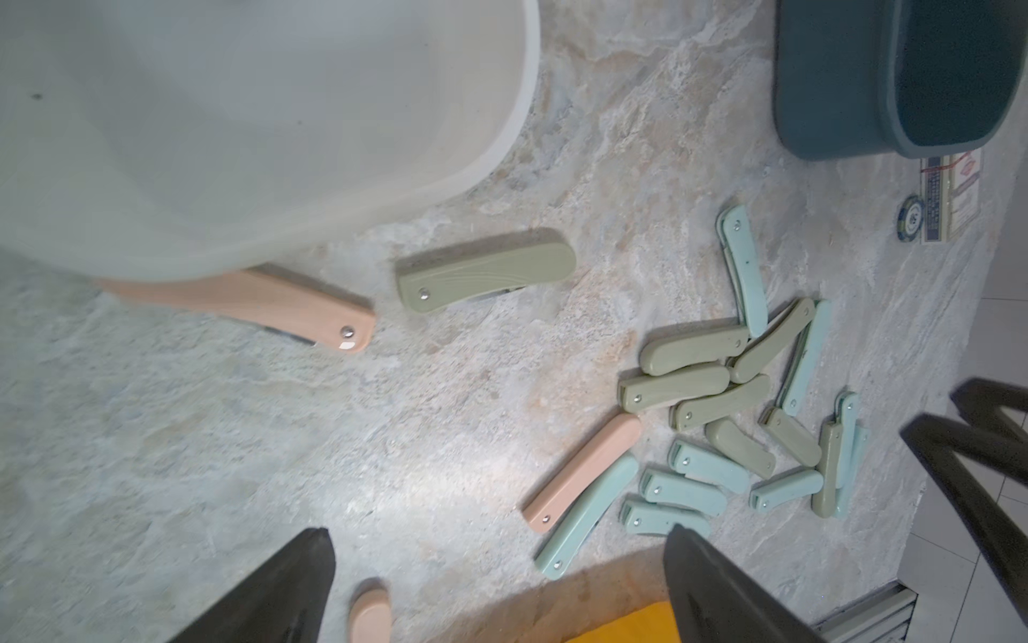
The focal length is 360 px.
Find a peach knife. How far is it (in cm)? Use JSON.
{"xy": [584, 473], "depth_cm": 23.2}
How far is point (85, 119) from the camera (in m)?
0.120
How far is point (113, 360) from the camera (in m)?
0.140
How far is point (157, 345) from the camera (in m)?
0.145
